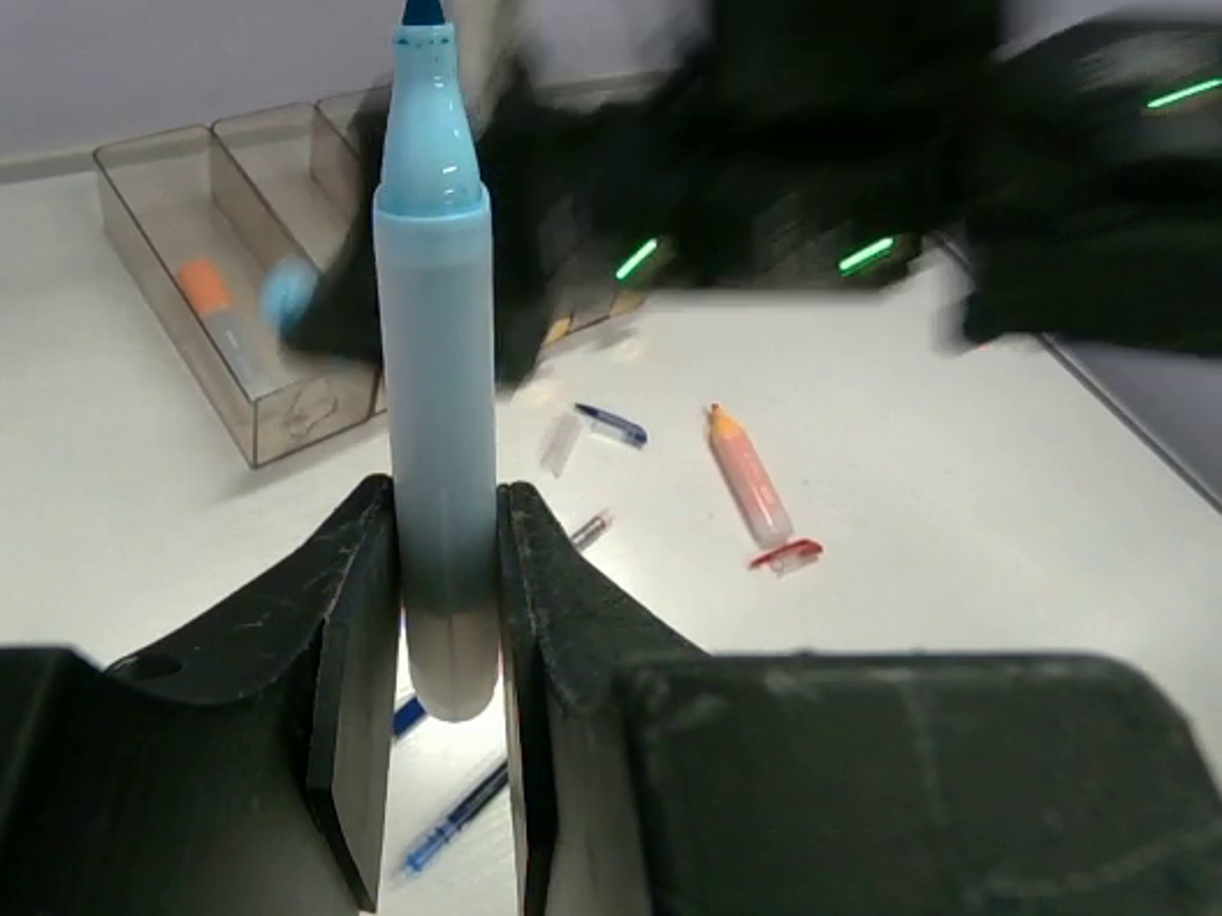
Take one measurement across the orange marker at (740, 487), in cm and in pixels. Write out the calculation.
Actual span ≈ 9.8 cm
Edge pixels: (708, 438), (793, 567)
Span in pixels = sqrt((793 - 708)^2 + (567 - 438)^2) = 154 px
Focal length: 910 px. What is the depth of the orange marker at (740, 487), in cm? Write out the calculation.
Depth = focal length * actual span / span in pixels = 910 * 9.8 / 154 = 57.9 cm
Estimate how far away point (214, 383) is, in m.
0.51
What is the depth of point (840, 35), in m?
0.19
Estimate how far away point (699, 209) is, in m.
0.23
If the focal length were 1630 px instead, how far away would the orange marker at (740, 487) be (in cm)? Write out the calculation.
Depth = focal length * actual span / span in pixels = 1630 * 9.8 / 154 = 103.7 cm
